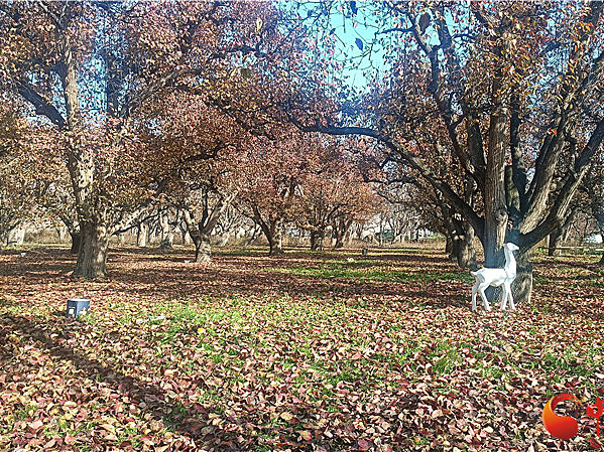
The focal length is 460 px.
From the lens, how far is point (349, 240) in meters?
64.1

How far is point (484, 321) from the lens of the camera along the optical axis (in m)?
9.00

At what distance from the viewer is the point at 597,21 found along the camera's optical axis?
10.1 metres

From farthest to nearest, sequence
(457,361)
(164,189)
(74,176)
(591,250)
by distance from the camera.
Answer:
(591,250) → (164,189) → (74,176) → (457,361)

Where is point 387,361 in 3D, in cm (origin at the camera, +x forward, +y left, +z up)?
(650, -121, -192)

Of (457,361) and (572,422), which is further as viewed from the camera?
(457,361)

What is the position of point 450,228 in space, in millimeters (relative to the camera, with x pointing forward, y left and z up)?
(23537, -7643, -102)

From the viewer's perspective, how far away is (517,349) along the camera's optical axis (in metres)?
6.93

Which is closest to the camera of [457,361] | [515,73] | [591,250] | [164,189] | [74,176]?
[457,361]

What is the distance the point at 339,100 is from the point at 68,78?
8417mm

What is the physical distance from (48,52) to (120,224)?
237 inches

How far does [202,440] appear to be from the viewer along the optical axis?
436cm

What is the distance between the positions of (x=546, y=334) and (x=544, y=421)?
3.81 m

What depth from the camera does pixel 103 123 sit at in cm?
1371

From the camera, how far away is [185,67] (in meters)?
14.2

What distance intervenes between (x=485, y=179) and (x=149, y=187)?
12.4 m

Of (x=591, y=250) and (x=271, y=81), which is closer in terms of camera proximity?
(x=271, y=81)

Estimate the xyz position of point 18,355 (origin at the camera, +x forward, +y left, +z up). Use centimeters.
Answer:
(672, 397, -183)

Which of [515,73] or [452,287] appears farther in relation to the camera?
[452,287]

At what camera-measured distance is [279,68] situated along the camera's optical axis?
13.3 m

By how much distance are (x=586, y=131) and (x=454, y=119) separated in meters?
9.60

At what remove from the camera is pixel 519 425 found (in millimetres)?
4442

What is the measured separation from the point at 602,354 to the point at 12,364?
8.22 m
